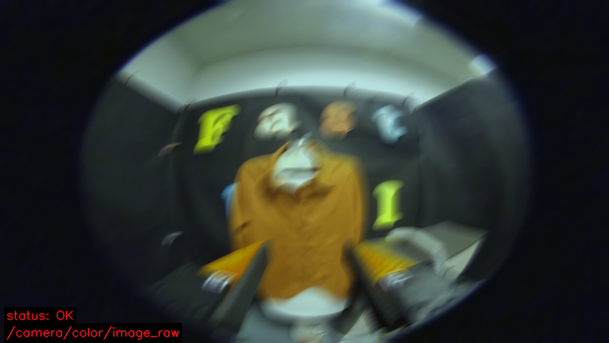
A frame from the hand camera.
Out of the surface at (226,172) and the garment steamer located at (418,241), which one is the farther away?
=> The surface at (226,172)
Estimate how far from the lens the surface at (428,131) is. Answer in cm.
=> Approx. 93.6 cm
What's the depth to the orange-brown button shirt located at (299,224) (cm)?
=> Approx. 44.3 cm
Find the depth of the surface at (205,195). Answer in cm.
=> Approx. 77.9 cm
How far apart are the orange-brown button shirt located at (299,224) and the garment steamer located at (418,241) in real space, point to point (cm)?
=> Approx. 42.9 cm
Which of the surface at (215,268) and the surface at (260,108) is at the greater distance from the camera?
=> The surface at (260,108)
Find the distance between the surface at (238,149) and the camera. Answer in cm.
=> Approx. 83.7 cm
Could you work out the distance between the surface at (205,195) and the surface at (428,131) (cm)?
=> Approx. 169.5 cm
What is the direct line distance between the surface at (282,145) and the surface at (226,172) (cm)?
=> Approx. 37.3 cm
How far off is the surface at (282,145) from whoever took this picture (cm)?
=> Approx. 87.5 cm
